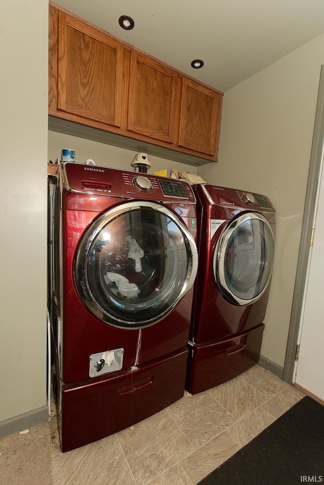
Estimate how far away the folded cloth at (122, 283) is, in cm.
109.9
